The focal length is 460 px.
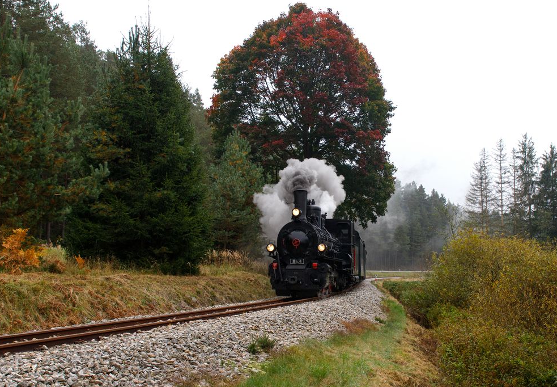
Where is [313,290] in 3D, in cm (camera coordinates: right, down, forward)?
(122, 336, 1582)

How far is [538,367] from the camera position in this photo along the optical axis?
25.6 feet

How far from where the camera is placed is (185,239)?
49.6 feet

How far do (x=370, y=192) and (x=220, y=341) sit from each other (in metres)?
20.4

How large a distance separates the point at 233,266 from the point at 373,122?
521 inches

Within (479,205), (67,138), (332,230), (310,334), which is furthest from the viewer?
(479,205)

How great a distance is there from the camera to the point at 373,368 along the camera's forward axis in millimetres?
8119

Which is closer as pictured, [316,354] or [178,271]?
[316,354]

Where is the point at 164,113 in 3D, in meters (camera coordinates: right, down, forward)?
(-4.08, -2.86, 16.23)

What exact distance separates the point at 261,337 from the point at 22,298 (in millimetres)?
5033

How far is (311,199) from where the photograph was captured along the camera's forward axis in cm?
1914

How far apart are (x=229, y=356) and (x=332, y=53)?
69.3ft

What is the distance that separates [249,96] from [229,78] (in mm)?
1725

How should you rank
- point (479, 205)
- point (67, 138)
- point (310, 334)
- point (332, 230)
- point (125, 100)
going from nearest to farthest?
point (310, 334), point (67, 138), point (125, 100), point (332, 230), point (479, 205)

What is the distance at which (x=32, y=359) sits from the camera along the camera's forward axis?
19.5 feet

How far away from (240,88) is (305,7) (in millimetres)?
6409

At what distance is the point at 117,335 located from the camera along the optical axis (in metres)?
7.70

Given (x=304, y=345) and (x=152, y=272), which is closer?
(x=304, y=345)

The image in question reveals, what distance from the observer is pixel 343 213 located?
27.4 m

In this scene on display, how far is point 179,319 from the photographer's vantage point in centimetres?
958

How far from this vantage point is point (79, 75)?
27.0 meters

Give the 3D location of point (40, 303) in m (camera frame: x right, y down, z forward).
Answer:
(-4.98, 2.29, 9.51)

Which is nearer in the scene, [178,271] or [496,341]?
[496,341]
